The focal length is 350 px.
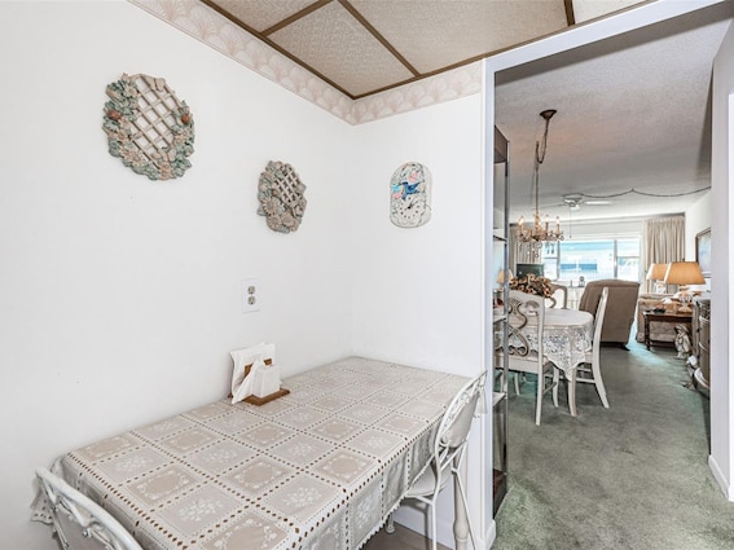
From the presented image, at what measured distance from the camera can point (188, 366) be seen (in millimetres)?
1268

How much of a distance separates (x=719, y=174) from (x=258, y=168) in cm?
248

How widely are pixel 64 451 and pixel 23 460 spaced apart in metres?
0.08

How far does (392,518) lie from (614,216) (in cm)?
834

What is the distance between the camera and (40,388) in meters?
0.95

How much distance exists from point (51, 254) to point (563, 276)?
32.2ft

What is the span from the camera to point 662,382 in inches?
149

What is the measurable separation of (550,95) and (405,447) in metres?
2.39

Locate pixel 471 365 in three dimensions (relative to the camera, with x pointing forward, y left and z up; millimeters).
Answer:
(1654, -490, -425)

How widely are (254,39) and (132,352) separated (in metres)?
1.31

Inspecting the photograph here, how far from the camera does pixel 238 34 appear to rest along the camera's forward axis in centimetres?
142

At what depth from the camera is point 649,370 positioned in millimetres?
4197

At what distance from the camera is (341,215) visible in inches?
78.5

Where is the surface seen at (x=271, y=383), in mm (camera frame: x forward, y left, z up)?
(1364, 370, -421)

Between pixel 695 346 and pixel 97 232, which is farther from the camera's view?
pixel 695 346

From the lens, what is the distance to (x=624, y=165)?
12.9 ft

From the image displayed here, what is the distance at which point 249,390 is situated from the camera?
4.35 ft

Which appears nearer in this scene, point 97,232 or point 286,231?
point 97,232

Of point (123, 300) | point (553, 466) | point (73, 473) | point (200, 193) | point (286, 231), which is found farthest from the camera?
point (553, 466)

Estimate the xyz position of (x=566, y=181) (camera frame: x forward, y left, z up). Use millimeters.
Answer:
(4658, -2622, 1224)

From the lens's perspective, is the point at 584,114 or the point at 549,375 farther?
the point at 549,375

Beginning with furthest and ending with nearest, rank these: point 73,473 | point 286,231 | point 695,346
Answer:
point 695,346
point 286,231
point 73,473

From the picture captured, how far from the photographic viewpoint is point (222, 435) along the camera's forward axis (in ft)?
3.51
